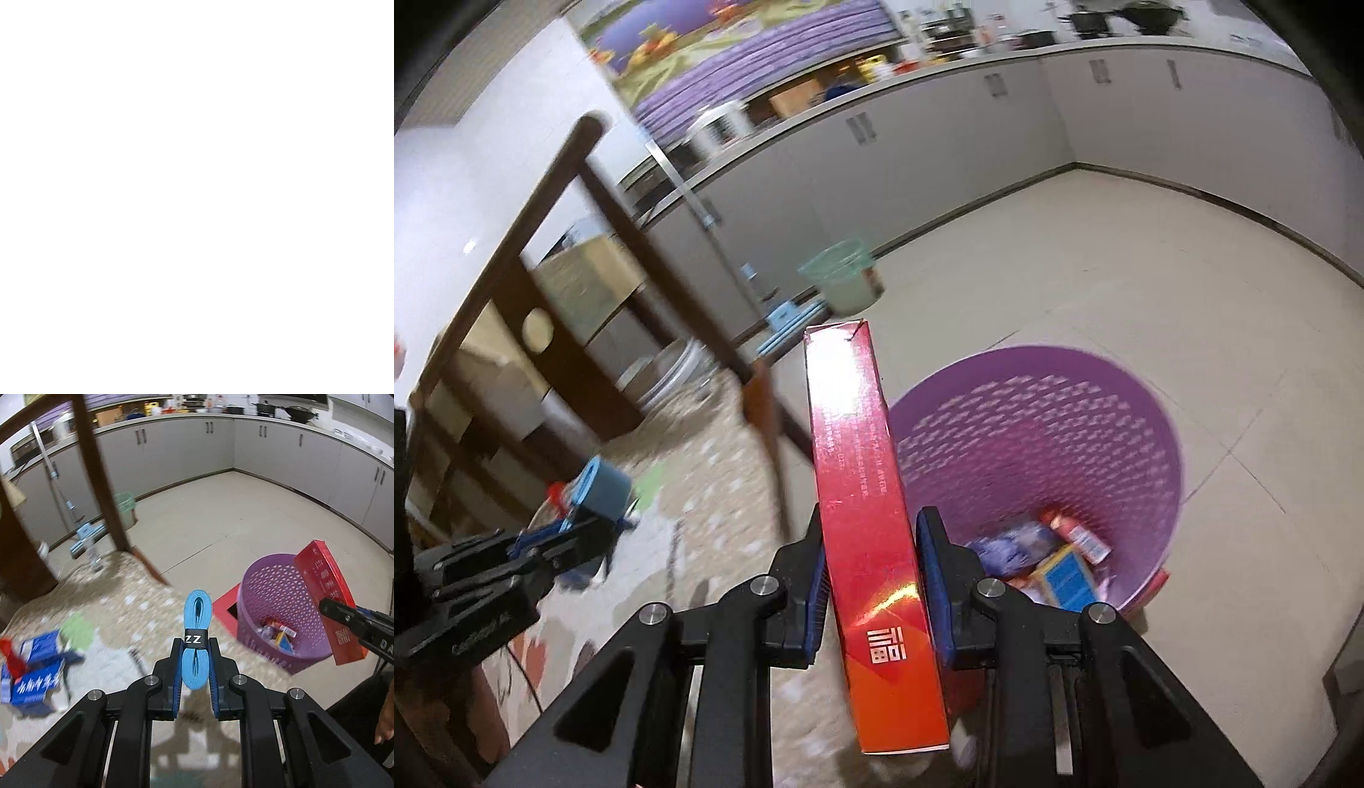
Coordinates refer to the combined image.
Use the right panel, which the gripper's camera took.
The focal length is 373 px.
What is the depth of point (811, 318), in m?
1.366
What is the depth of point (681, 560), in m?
0.245
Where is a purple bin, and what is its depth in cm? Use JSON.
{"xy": [1152, 438], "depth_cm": 19.0}
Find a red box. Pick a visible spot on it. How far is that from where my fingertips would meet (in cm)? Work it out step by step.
Where the fingertips would meet: at (875, 521), depth ≈ 12.9 cm
Red box: at (873, 515), depth ≈ 9.5 cm
Forward = object depth - fingertip depth = 9.5 - 12.9 = -3.4 cm
Right of the fingertips ≈ -0.1 cm
Down from the fingertips ≈ -1.1 cm
Total distance = √(forward² + right² + down²) = √((-3.4)² + (-0.1)² + (-1.1)²) = 3.6 cm
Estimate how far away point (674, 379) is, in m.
0.893
